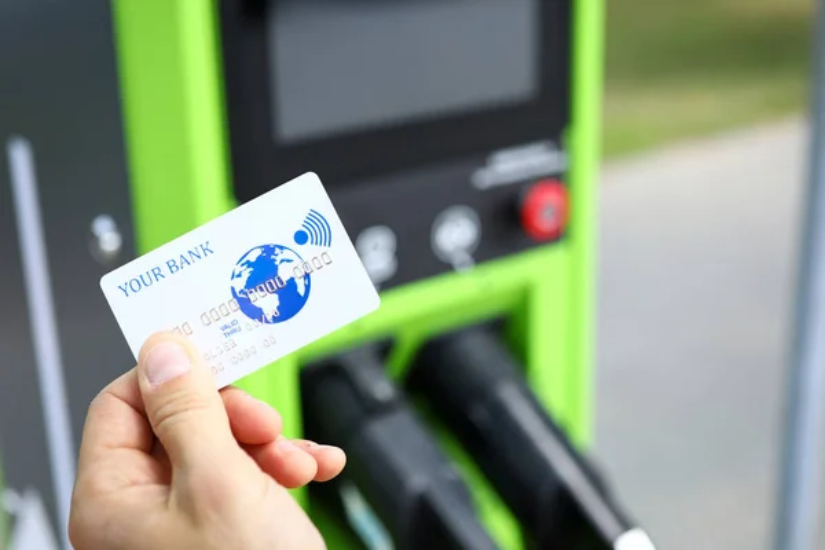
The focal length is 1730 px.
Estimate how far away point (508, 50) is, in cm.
104.0
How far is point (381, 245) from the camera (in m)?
1.005
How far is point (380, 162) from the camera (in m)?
0.994
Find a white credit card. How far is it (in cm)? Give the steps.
Position in the image: (249, 281)
Edge pixels: (114, 314), (356, 253)
Apparent size = √((356 - 114)² + (314 - 253)²) = 250 px
Real size ≈ 9.4 cm
Distance from the camera = focal length · real size / apparent size = 1730 · 9.4 / 250 = 65.0 cm
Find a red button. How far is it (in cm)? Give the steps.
Position in the image: (545, 211)
Edge pixels: (539, 239), (550, 180)
Apparent size = √((550 - 539)² + (239 - 180)²) = 60 px
Real size ≈ 3.7 cm
Distance from the camera = focal length · real size / apparent size = 1730 · 3.7 / 60 = 106.7 cm
